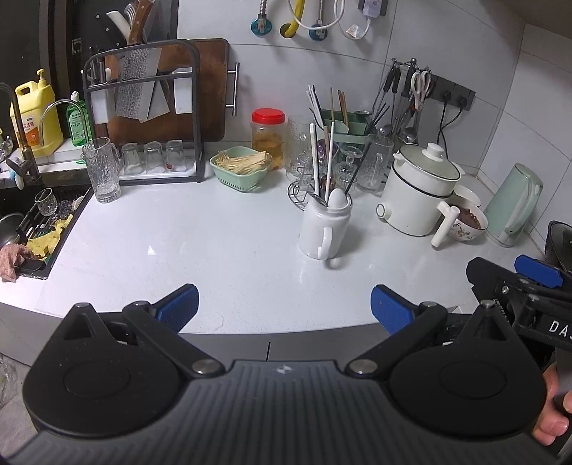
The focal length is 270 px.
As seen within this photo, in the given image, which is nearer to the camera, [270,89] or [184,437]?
[184,437]

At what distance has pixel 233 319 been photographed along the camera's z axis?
41.4 centimetres

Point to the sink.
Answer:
(32,229)

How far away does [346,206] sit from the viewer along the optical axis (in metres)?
0.469

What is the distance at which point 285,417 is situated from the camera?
1.67 inches

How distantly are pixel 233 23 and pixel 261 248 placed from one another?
0.591 meters

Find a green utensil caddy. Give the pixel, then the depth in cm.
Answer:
[344,130], 71.2 cm

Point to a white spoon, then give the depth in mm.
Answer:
(337,198), 460 mm

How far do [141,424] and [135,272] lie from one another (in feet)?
1.611

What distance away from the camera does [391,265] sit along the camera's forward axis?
540 millimetres

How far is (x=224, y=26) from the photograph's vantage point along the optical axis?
0.560 m

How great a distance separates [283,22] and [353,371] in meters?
0.775

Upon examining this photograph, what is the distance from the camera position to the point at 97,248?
47.9 centimetres

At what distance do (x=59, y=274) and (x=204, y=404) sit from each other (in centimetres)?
58.2

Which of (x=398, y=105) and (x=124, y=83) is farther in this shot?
(x=398, y=105)

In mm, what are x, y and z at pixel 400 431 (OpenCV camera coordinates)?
(22, 39, 36)

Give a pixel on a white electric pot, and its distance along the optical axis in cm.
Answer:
(420, 195), 53.6 cm

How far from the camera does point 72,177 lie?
2.144 feet

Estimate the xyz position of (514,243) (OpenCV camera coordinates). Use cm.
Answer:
(73.0, 5.2, 61.7)

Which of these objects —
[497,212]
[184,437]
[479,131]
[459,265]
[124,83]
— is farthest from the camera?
[479,131]

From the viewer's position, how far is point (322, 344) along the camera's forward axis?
1.352 feet

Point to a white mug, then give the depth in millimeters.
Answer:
[323,230], 477 millimeters
